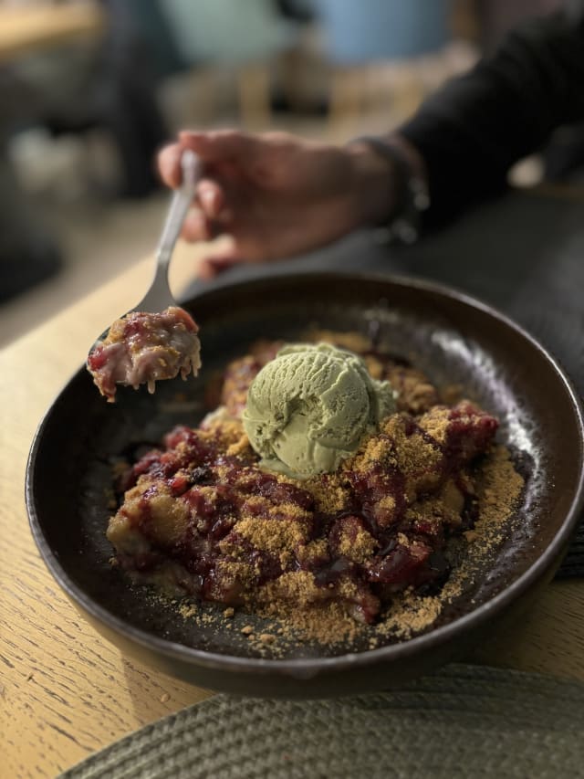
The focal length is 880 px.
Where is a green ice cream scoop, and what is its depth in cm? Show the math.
Location: (312, 409)
Edges: (250, 442), (387, 382)
Size in the image = √((387 - 250)² + (442 - 382)²) = 150 px
Actual size ≈ 6.0 cm
Depth = focal length · actual size / size in the image = 880 · 6.0 / 150 = 35.2 cm
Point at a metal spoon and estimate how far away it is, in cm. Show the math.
Location: (168, 240)
Edges: (89, 352), (195, 154)
Size in the image = √((195 - 89)² + (352 - 154)²) = 225 px
Actual size ≈ 10.6 cm
Depth = focal length · actual size / size in the image = 880 · 10.6 / 225 = 41.5 cm
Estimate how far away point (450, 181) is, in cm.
53.8
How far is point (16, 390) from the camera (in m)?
0.438
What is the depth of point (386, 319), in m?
0.428
